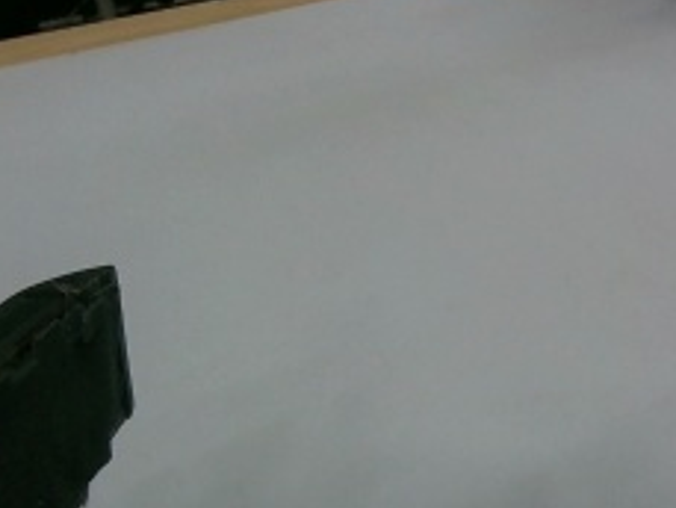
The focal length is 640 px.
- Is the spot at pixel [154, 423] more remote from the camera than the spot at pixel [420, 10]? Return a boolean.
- False
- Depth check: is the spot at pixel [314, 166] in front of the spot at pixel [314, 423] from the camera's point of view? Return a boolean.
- False
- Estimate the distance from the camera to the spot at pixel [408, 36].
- ~39.7cm.
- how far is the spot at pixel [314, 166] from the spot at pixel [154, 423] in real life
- ~14.0cm.
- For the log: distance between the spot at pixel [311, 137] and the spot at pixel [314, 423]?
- ~16.2cm.
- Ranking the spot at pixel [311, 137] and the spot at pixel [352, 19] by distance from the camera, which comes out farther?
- The spot at pixel [352, 19].
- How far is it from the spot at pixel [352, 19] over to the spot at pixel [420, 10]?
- ~4.7cm.
